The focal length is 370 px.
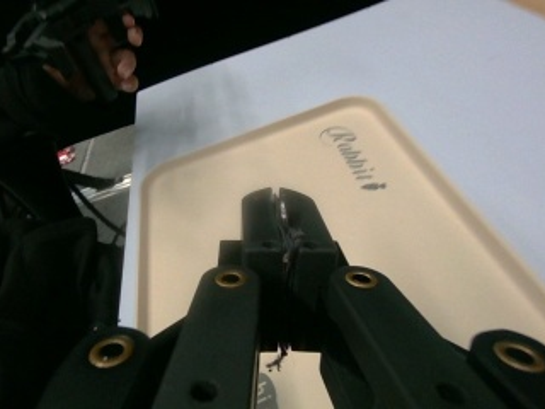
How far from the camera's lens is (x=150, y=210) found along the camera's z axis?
37.4 cm

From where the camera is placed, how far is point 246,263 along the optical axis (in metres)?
0.081

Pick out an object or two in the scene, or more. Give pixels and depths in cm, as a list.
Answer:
- thin handle (285, 224): 9.0 cm

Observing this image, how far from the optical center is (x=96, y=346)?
0.185 feet

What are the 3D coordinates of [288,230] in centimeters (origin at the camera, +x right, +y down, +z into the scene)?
(0.4, 0.6, 8.7)

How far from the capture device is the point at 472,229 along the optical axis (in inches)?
10.91

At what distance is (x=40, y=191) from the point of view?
1.728 feet

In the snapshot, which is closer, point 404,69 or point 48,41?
point 48,41

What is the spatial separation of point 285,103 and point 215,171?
0.420 ft

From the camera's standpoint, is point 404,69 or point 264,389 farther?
point 404,69

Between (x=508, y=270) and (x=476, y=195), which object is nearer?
(x=508, y=270)

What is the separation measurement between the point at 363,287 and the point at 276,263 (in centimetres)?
1.9

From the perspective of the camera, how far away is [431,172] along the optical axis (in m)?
0.315

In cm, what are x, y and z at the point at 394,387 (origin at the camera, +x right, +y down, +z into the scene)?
(1.7, 2.5, 5.2)

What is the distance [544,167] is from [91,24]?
42.1 centimetres

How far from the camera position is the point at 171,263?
32.2 cm

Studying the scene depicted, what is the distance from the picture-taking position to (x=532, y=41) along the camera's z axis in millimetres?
414

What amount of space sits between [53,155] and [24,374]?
354 mm
